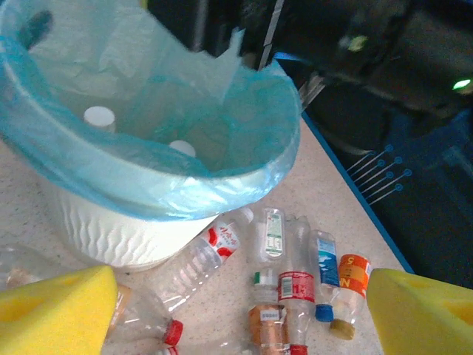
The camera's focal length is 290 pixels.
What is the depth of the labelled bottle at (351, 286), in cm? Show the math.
Physical size ≈ 15.5 cm
Endpoints: (342, 338), (357, 254)
Size in the image = √((357 − 342)² + (338 − 254)²) = 85 px
Depth = focal length × physical size ÷ size in the image = 290 × 15.5 ÷ 85 = 52.9 cm
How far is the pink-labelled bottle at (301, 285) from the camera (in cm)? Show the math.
Physical size ≈ 6.0 cm
Endpoints: (279, 286), (314, 285)
Size in the image = √((314 − 279)² + (286 − 285)²) = 35 px
Depth = focal length × physical size ÷ size in the image = 290 × 6.0 ÷ 35 = 49.7 cm
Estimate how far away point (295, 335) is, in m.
0.440
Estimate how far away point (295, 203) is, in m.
0.652
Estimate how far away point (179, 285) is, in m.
0.405
